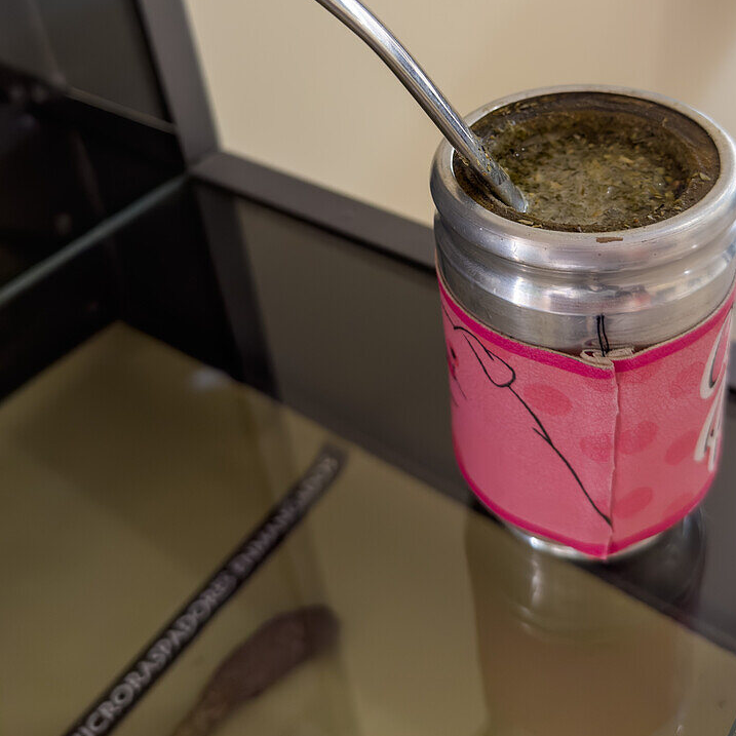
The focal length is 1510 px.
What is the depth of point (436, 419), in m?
0.480
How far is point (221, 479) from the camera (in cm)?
47.2
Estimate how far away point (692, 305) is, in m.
0.367
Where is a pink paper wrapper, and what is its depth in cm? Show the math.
Location: (587, 431)
Edge pixels: (454, 420), (719, 440)
Span in pixels = √((719 - 454)² + (440 - 420)²) = 266 px
Physical span ≈ 6.8 cm
Depth = focal length · physical span / span in pixels = 1510 · 6.8 / 266 = 38.6 cm
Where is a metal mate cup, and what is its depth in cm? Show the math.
Location: (590, 344)
Edge pixels: (580, 554), (601, 90)
Span in pixels = √((601 - 580)² + (554 - 90)²) = 464 px
Physical span ≈ 11.6 cm
Depth = focal length · physical span / span in pixels = 1510 · 11.6 / 464 = 37.8 cm
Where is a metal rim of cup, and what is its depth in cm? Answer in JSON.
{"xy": [607, 242], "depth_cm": 35.1}
